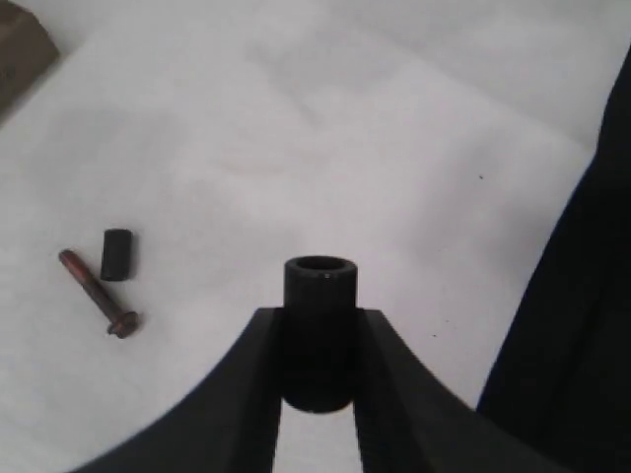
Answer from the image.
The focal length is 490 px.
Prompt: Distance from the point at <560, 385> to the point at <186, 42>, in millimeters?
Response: 372

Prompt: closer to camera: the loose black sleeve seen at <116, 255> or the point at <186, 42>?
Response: loose black sleeve seen at <116, 255>

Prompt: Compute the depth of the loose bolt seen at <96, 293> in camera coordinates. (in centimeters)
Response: 31.6

